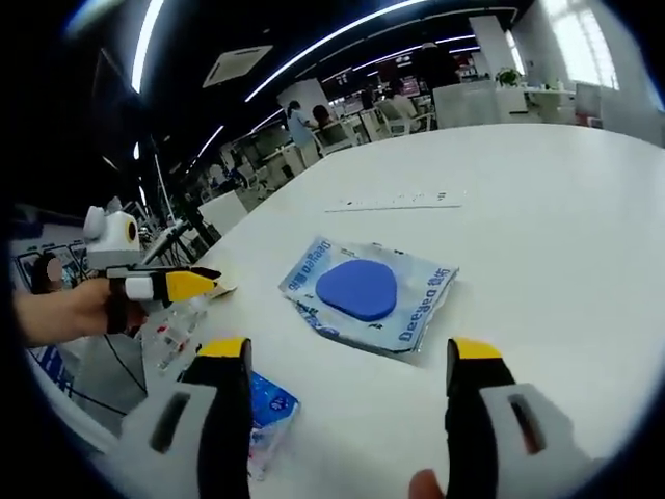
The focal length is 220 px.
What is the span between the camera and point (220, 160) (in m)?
4.514

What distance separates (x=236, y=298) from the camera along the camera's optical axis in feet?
1.147

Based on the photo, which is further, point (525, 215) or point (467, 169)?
point (467, 169)

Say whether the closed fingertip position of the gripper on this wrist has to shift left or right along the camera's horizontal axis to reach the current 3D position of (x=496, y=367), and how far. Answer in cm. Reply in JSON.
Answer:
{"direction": "right", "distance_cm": 4.4}

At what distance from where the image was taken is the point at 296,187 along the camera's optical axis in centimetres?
79.0

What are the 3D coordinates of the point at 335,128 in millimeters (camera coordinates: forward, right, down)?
(2464, -111, -1430)

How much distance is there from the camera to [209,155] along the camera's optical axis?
4360 mm

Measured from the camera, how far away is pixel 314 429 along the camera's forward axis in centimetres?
13.5

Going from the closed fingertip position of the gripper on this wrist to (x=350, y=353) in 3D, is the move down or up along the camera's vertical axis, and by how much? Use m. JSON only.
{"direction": "down", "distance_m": 0.051}

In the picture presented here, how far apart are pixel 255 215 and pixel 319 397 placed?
0.691 metres

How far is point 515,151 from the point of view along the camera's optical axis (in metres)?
0.370

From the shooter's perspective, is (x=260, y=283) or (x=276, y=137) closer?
(x=260, y=283)

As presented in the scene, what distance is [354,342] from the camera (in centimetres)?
20.0

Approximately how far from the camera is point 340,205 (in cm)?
48.0

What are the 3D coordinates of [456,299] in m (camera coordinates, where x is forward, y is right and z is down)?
(0.189, 0.110, 0.056)

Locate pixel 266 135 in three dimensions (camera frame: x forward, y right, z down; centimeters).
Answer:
(472.7, -192.4, -266.8)

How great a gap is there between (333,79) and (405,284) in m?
3.772

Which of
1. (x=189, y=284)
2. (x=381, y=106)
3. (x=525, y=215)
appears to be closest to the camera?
(x=189, y=284)

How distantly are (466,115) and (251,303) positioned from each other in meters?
1.478

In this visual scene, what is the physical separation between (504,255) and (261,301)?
34.0 cm

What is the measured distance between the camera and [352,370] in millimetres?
175

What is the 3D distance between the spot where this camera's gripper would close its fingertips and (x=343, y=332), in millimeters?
83

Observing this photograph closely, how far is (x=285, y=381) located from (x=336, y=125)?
9.089 feet

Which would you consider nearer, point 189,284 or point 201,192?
point 189,284

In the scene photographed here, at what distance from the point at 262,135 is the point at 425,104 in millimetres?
3974

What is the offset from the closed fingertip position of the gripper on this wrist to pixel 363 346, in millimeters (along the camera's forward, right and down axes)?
(65, 7, 44)

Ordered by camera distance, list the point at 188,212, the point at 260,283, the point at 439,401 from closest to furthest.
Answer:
the point at 439,401 → the point at 260,283 → the point at 188,212
